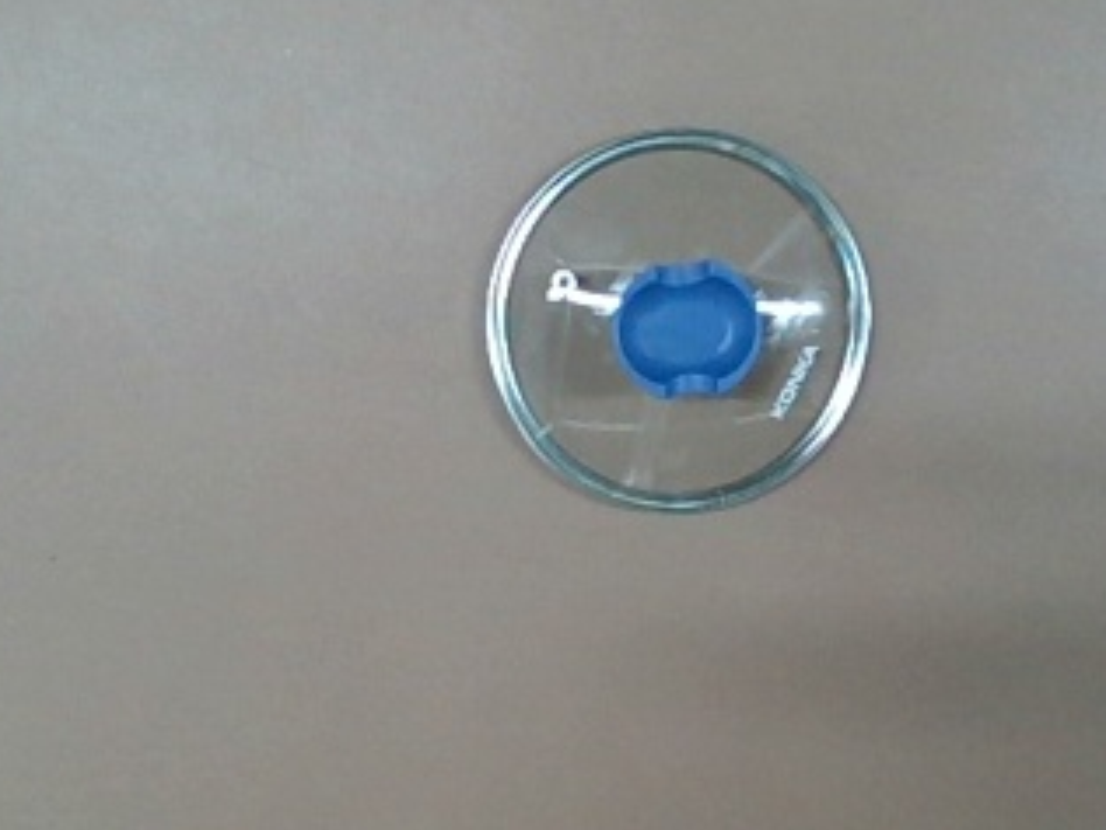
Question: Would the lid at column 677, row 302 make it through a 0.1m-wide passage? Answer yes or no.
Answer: No.

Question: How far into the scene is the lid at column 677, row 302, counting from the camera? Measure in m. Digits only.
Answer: 0.563

